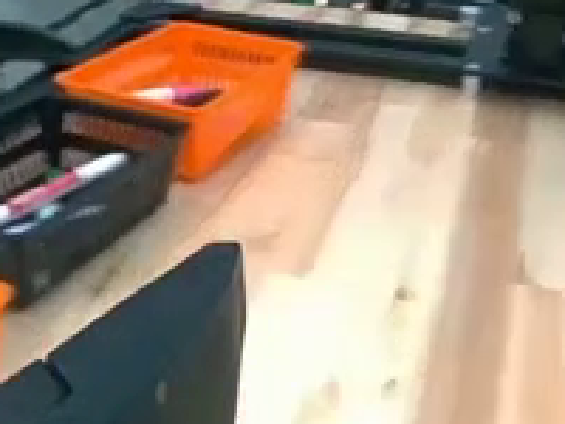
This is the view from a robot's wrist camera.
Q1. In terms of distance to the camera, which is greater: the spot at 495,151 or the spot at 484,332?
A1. The spot at 495,151

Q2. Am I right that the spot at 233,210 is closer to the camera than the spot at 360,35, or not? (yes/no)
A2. Yes

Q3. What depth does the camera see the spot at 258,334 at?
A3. About 46.2 cm

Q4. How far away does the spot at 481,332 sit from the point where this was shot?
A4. About 46.5 cm

